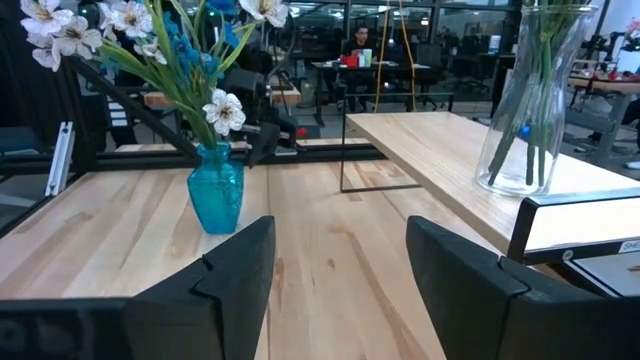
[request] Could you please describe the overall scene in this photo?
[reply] A gripper's two dark fingers reach over a light wooden table, where a teal vase holds white and blue flowers. To the right, a clear glass vase with green stems stands on a raised wooden shelf. Behind the table is a dim workspace with desks, chairs and a person sitting in the background.
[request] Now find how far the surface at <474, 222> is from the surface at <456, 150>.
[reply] 16.1 cm
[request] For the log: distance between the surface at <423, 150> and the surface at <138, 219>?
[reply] 43.7 cm
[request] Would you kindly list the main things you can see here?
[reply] Gripper fingers, wooden table, teal vase, flowers, wooden shelf, glass vase, desks, chairs, person
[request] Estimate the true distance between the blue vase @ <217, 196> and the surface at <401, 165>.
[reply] 24.6 cm
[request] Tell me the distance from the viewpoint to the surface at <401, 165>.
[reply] 35.5 cm
